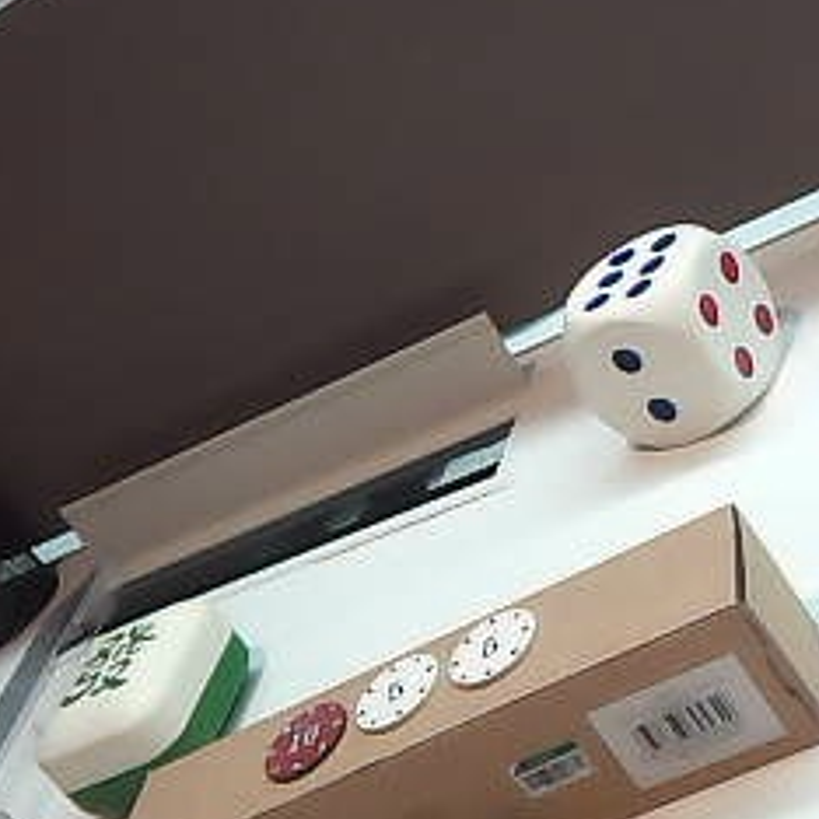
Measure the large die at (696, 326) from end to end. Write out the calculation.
True span ≈ 10.4 cm
Opposite edges: (575, 375), (770, 297)
Span in the image = √((770 − 575)² + (375 − 297)²) = 210 px
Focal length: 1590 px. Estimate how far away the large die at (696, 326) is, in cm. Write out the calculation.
Distance = focal length × true span ÷ span in the image = 1590 × 10.4 ÷ 210 = 78.7 cm
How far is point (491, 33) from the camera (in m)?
0.864
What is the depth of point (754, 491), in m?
0.716
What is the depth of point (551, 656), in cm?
57.9
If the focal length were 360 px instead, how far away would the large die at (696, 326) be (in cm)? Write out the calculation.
Distance = focal length × true span ÷ span in the image = 360 × 10.4 ÷ 210 = 17.8 cm
